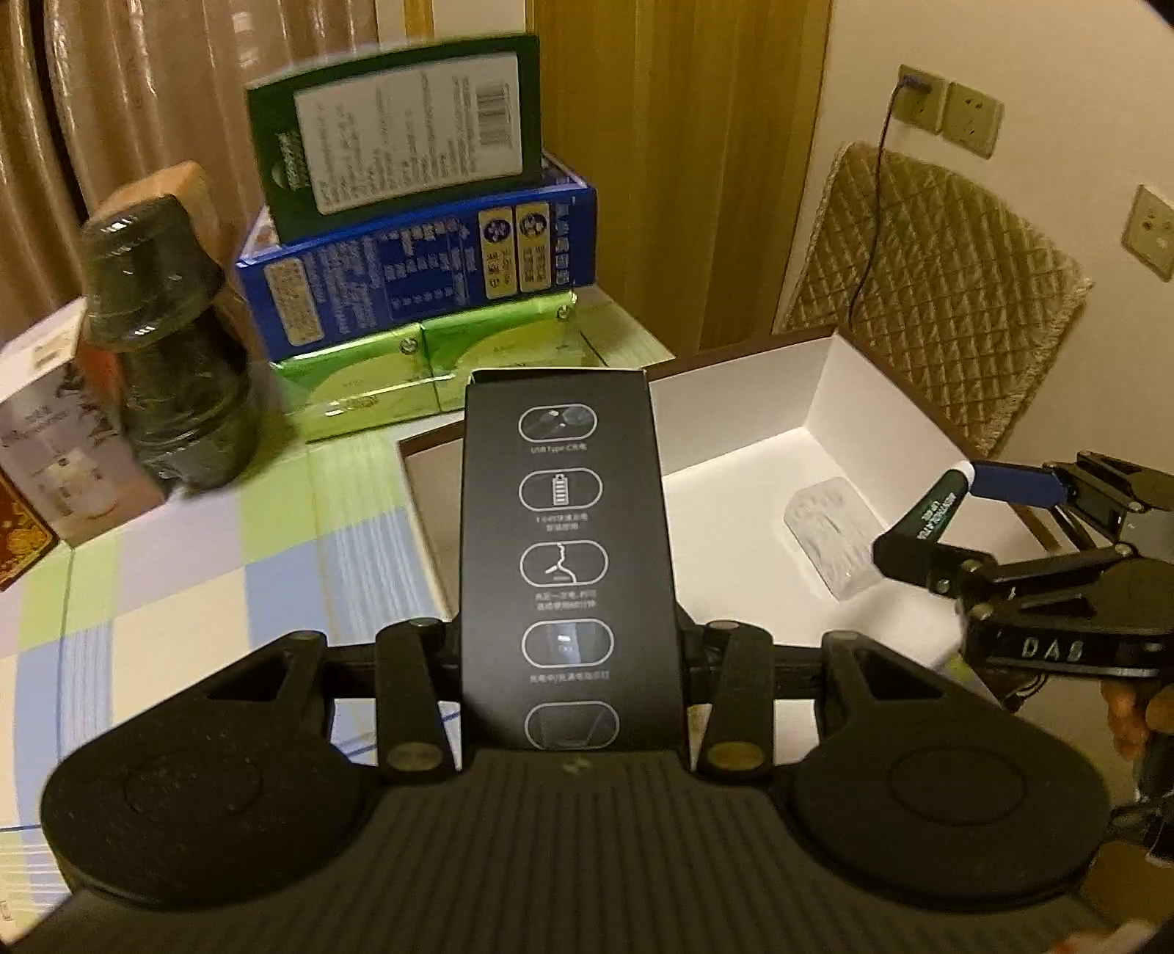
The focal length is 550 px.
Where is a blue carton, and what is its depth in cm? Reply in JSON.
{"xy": [417, 271], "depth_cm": 37.8}
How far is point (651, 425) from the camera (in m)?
0.120
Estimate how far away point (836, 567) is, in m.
0.347
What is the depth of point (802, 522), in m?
0.378
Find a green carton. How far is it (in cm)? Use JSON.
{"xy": [403, 139], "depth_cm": 30.6}
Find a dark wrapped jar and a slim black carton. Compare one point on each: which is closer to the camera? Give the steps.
Dark wrapped jar: at (168, 353), depth ≈ 32.2 cm
Slim black carton: at (562, 550), depth ≈ 10.8 cm
Compare the depths: 10.8 < 32.2
Closer to the camera: slim black carton
